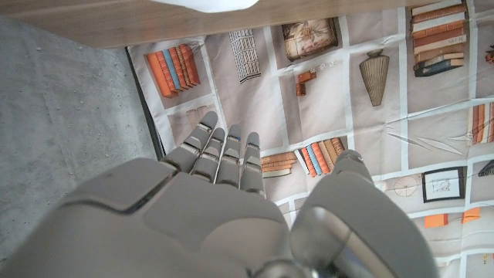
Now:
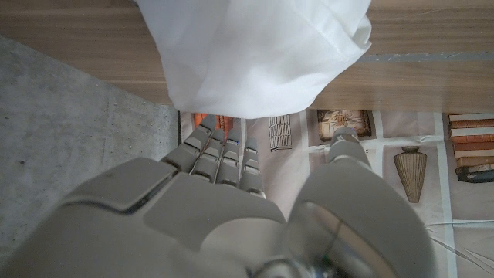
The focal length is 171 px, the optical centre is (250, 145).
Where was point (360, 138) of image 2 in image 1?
[327, 50]
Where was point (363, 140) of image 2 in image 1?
[330, 52]
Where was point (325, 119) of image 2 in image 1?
[291, 35]
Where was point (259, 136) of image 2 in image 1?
[226, 67]
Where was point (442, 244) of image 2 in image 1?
[398, 137]
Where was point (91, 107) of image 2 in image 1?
[3, 54]
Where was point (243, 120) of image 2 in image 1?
[204, 51]
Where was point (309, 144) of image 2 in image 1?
[278, 67]
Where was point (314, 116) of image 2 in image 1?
[279, 33]
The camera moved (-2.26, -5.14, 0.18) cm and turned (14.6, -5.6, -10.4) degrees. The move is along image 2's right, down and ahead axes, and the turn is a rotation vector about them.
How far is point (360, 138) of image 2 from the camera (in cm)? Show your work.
Match in image 1: (327, 50)
Lens distortion: small, but non-square pixels can throw off triangulation
Estimated depth ~ 46.5 cm
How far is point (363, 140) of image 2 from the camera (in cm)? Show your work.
Match in image 1: (330, 52)
Lens distortion: small, but non-square pixels can throw off triangulation
Estimated depth ~ 46.3 cm
